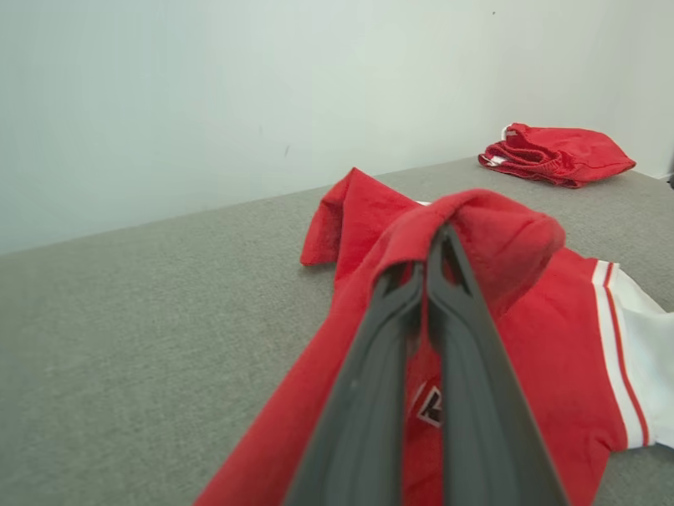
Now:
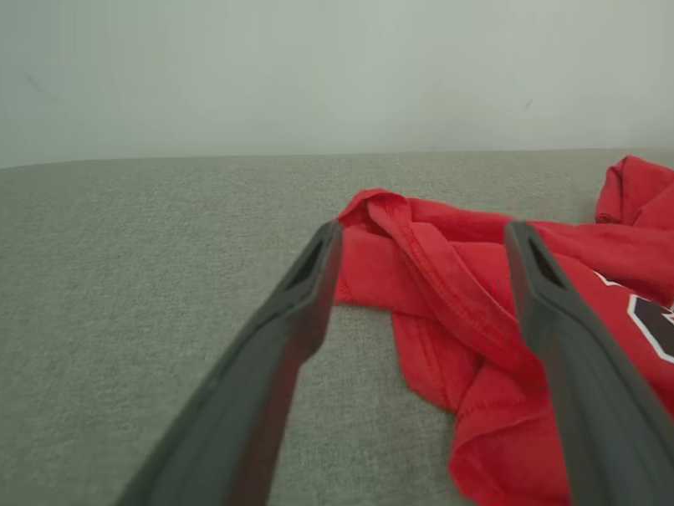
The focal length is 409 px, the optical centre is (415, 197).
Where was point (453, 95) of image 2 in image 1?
[209, 157]
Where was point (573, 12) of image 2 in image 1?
[309, 64]
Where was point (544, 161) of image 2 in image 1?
[281, 203]
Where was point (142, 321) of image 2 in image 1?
out of view
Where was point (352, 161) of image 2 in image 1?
[61, 247]
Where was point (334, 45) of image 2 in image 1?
[53, 130]
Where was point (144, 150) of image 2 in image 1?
out of view
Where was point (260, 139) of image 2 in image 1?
out of view
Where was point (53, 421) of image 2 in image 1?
out of view
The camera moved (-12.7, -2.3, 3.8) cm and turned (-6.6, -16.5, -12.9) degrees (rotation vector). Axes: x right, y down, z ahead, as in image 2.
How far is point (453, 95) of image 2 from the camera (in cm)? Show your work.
Match in image 1: (209, 157)
Lens distortion: small
With the camera's turn undone = (209, 157) rotated by (6.6, 16.5, 12.9) degrees = (355, 85)
Parallax in x = 355 − 453 = -98 px
Pixels from centre = 355 − 415 = -60 px
Depth = (focal length × move right − pixels from centre × move ahead) / parallax = (409 × (-12.7) − (-60) × 3.8) / (-98) = (-5194.3 − (-228)) / (-98) = -4966.3 / (-98) = 50.7 cm
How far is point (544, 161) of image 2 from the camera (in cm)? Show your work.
Match in image 1: (281, 203)
Lens distortion: small
With the camera's turn undone = (281, 203) rotated by (6.6, 16.5, 12.9) degrees = (409, 141)
Parallax in x = 409 − 544 = -135 px
Pixels from centre = 409 − 415 = -6 px
Depth = (focal length × move right − pixels from centre × move ahead) / parallax = (409 × (-12.7) − (-6) × 3.8) / (-135) = (-5194.3 − (-22.8)) / (-135) = -5171.5 / (-135) = 38.3 cm
